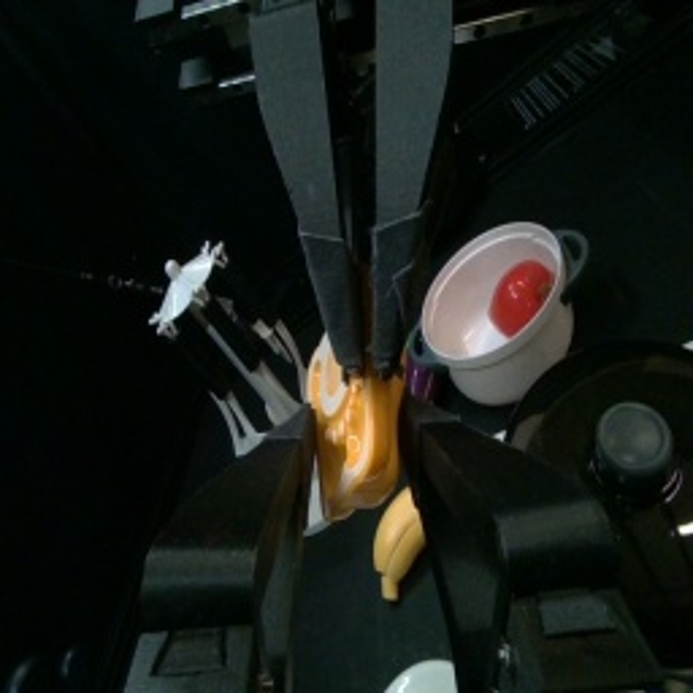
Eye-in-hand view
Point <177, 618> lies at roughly 7 centimetres from the camera.
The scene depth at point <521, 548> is 7 centimetres.
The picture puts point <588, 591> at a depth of 7 centimetres.
